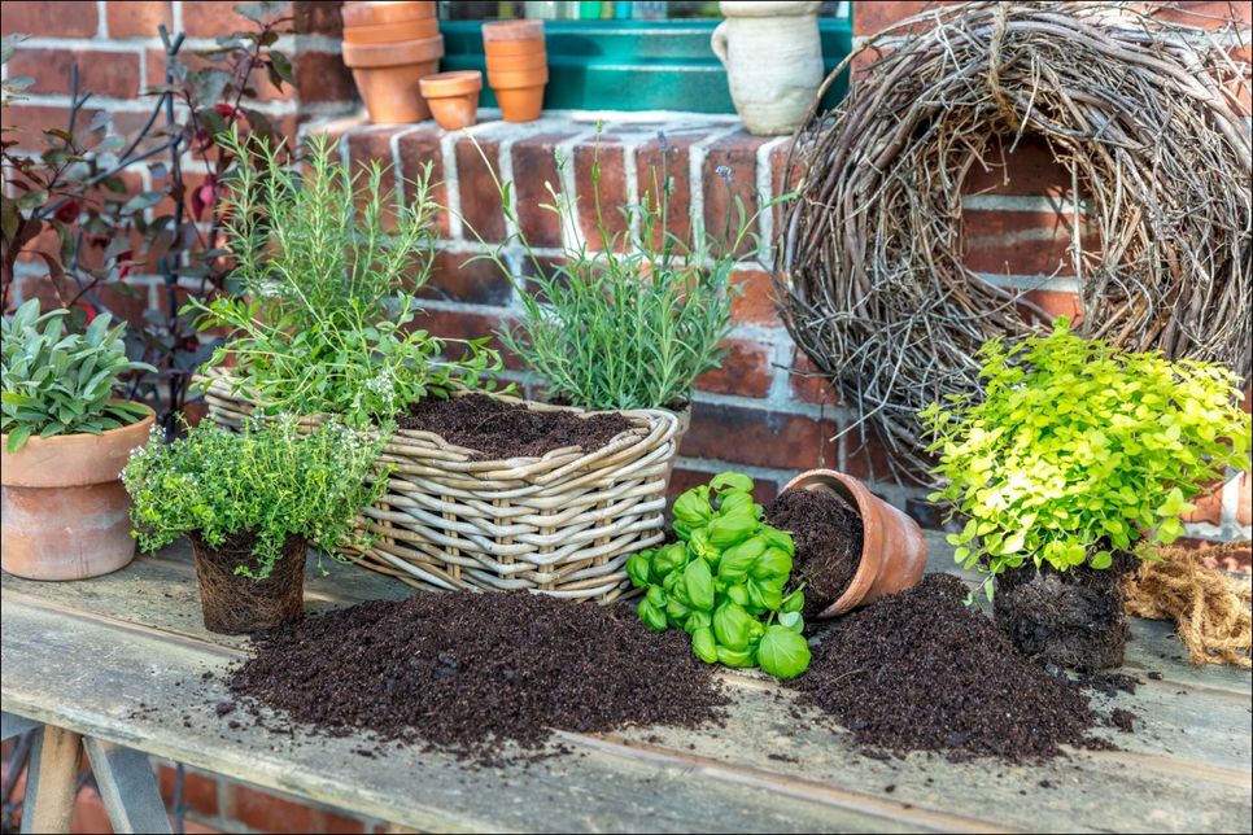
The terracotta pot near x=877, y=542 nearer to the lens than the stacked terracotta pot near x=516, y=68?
yes
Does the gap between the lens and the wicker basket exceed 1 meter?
yes
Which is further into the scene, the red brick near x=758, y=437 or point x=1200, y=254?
The red brick near x=758, y=437 is further away.
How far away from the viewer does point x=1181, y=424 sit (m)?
1.88 meters from the camera.
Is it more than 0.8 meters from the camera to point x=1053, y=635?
yes
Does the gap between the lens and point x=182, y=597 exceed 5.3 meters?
no
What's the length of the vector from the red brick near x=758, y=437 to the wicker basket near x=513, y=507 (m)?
About 0.53 meters.
